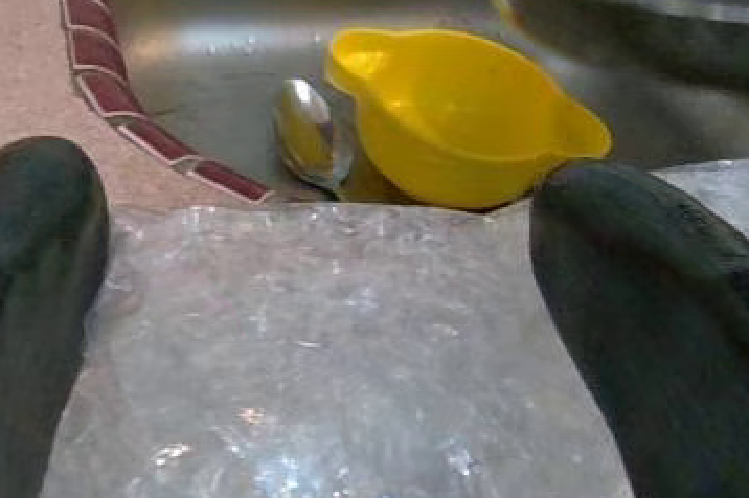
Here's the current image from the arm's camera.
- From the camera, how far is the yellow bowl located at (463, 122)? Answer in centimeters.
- 39.5 cm
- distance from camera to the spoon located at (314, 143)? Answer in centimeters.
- 41.5 cm
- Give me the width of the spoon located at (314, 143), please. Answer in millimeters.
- 34 mm
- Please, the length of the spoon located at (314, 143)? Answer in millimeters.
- 53 mm
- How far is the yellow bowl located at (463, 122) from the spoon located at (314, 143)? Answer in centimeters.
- 7.2 cm
